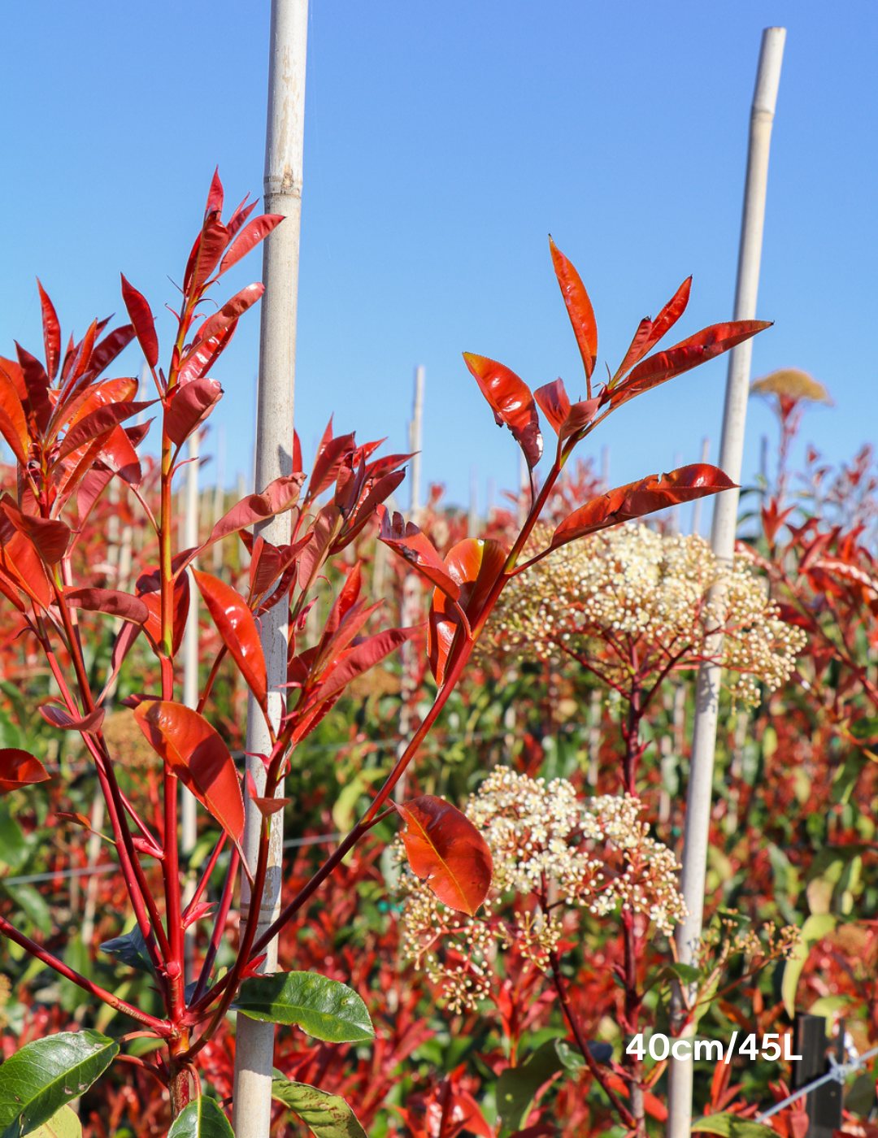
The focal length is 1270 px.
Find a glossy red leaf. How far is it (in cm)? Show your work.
Location: (642, 501)
Endpoints: (554, 532), (722, 471)
Size in the image = √((722 - 554)² + (532 - 471)²) = 179 px
Actual size ≈ 6.3 cm
Distance = focal length · actual size / size in the image = 1270 · 6.3 / 179 = 44.7 cm
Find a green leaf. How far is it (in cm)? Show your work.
Location: (306, 1005)
Endpoints: (241, 988), (371, 1022)
Size in the image = √((371 - 241)² + (1022 - 988)²) = 134 px
Actual size ≈ 5.0 cm
Distance = focal length · actual size / size in the image = 1270 · 5.0 / 134 = 47.4 cm
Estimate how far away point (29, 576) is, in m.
0.45
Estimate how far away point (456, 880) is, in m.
0.43
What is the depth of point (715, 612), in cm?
67.3
